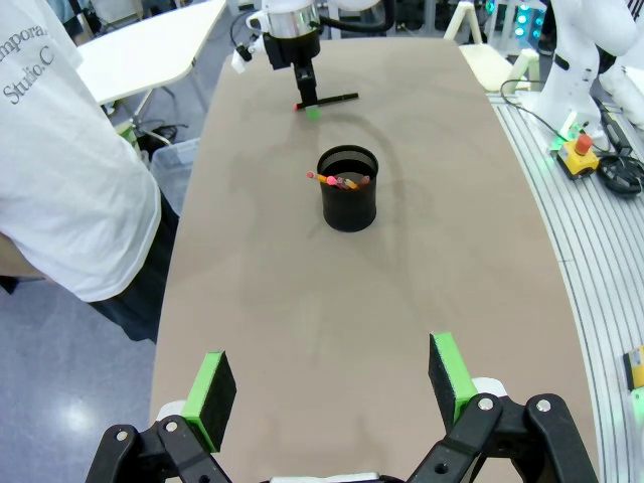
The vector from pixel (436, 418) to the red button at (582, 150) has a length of 68.0 cm.
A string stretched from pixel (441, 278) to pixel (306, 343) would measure 20.5 cm.
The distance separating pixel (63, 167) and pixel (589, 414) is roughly 84.3 cm.
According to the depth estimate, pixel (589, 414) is 36.4 cm from the camera.
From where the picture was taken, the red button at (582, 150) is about 66.5 cm away.
